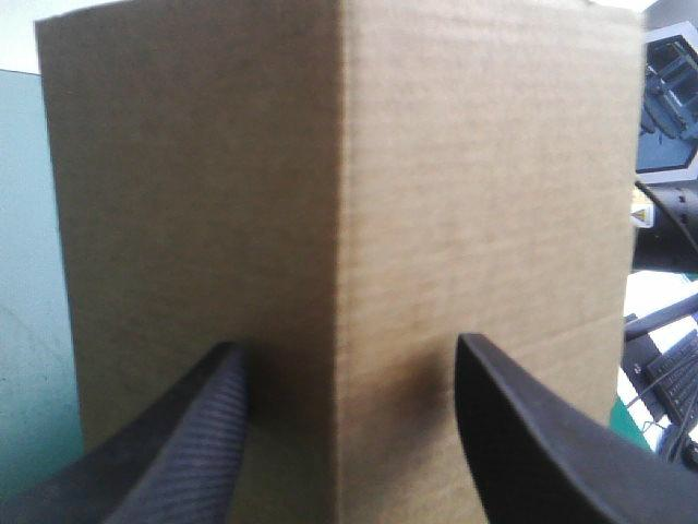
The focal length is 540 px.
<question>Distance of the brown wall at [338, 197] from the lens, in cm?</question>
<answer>10.1 centimetres.</answer>
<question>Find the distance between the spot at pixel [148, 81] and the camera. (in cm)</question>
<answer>13.0 centimetres.</answer>
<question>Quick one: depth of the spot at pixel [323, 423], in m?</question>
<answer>0.111 metres.</answer>
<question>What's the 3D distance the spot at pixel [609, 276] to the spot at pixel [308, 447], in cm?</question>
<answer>11.6 centimetres.</answer>
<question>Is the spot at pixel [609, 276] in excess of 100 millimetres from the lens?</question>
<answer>Yes.</answer>
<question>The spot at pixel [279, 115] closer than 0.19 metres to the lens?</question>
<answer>Yes.</answer>
